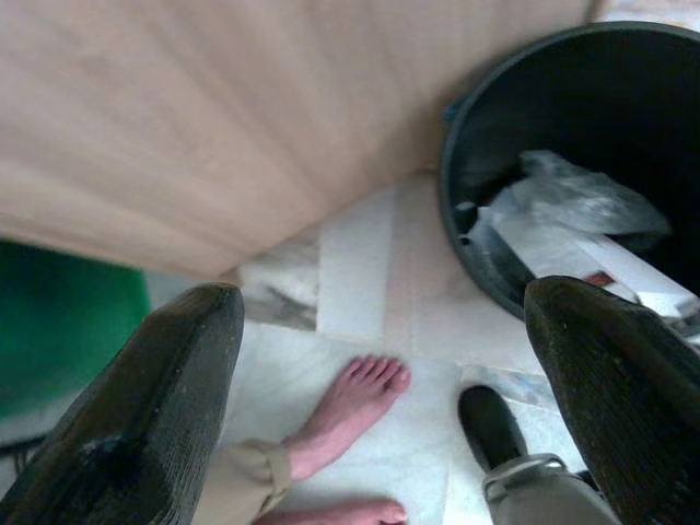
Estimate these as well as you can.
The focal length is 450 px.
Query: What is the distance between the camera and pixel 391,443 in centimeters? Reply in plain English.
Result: 62.8 centimeters or so.
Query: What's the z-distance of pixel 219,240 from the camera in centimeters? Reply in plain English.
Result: Estimated at 53.5 centimeters.
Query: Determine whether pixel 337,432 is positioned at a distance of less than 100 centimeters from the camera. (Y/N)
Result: Y
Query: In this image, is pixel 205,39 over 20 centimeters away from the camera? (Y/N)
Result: Y
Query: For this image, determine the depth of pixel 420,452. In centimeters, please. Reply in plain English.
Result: About 61.7 centimeters from the camera.
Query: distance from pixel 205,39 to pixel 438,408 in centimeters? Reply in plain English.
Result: Around 53.6 centimeters, point to point.
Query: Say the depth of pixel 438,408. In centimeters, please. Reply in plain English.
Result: 62.3 centimeters or so.
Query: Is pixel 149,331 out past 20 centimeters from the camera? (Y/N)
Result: N
